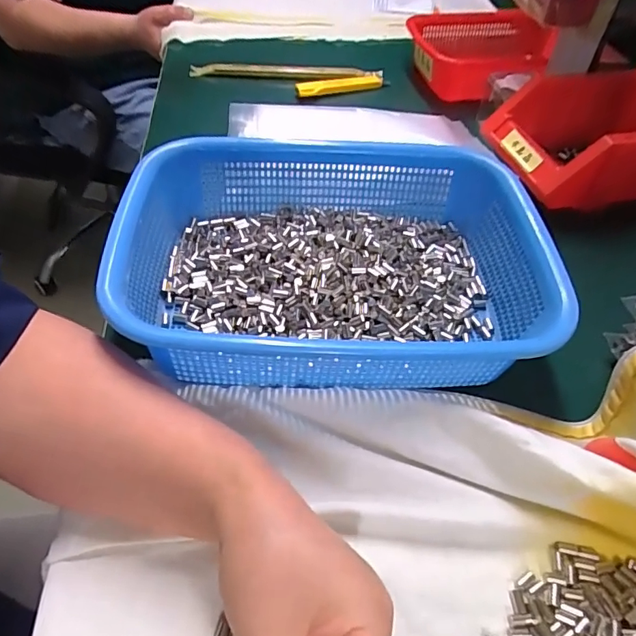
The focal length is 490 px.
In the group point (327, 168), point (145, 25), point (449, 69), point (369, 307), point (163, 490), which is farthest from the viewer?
point (145, 25)

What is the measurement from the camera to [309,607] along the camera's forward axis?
0.192 m

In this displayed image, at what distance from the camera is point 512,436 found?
0.878 ft

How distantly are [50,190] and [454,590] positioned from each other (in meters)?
1.290

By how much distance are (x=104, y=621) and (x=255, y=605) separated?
102mm

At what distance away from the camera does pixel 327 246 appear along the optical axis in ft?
1.271

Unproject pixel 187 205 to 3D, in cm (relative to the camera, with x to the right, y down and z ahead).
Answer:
(-10.8, -9.2, 40.6)

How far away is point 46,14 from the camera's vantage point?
0.788 m

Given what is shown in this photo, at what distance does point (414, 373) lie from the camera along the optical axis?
31.1cm

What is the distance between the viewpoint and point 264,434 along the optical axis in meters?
0.298

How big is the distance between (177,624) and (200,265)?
0.239 metres

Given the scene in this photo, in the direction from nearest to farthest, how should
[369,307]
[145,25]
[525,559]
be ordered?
[525,559], [369,307], [145,25]

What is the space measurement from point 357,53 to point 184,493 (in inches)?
29.18

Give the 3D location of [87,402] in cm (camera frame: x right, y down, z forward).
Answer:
(-11.6, 4.3, 24.6)

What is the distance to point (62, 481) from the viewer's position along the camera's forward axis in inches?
9.84

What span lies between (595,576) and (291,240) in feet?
0.955

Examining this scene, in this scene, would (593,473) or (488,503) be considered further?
(488,503)

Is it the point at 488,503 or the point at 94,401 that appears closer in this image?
the point at 94,401

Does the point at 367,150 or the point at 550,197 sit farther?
the point at 550,197

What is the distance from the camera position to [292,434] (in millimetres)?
296

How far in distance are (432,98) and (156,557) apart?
0.592 m

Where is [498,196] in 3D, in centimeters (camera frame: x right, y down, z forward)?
(14.3, -9.7, 39.3)

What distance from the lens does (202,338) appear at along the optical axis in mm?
261
